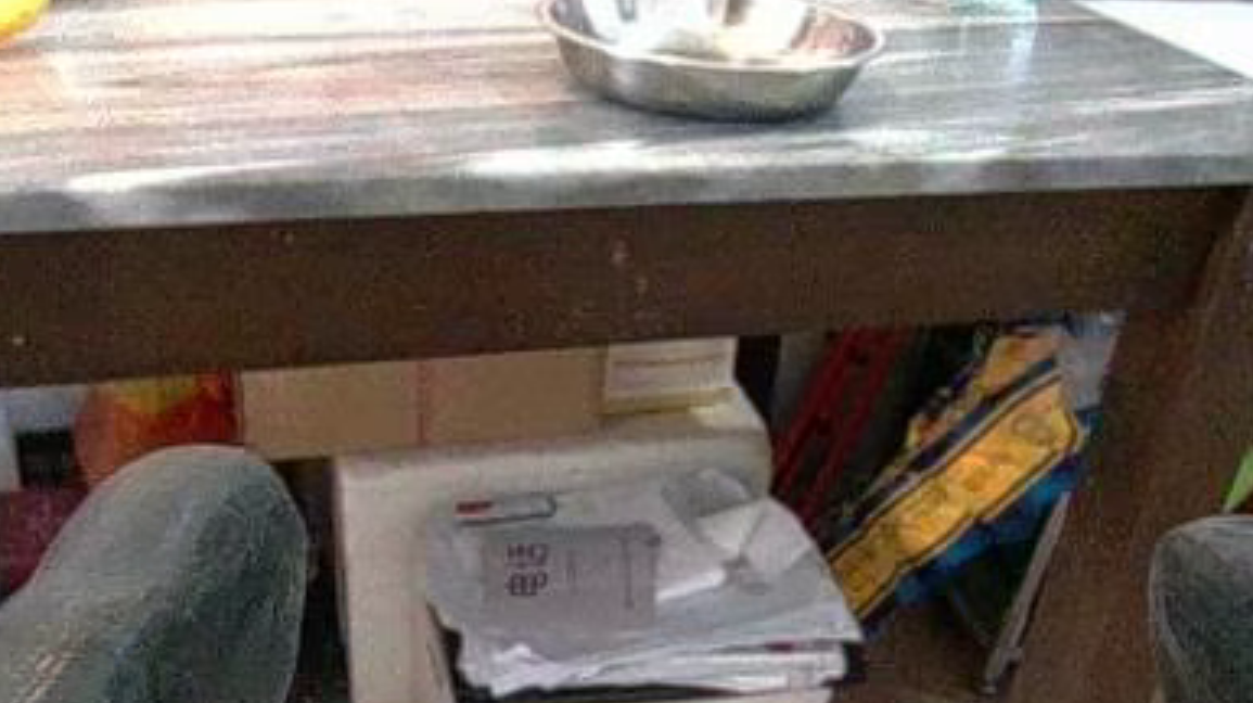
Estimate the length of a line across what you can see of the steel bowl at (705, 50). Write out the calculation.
Physical span ≈ 13.1 cm
Edges: (555, 35), (862, 67)
Span in pixels = sqrt((862 - 555)^2 + (67 - 35)^2) = 309 px
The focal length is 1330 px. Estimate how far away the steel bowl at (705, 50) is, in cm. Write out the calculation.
Distance from the camera = focal length * physical span / span in pixels = 1330 * 13.1 / 309 = 56.4 cm
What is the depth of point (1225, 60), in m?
0.773
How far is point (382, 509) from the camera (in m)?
1.089
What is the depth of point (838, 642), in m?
1.010
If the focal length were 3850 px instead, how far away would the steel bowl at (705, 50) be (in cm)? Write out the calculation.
Distance from the camera = focal length * physical span / span in pixels = 3850 * 13.1 / 309 = 163.2 cm
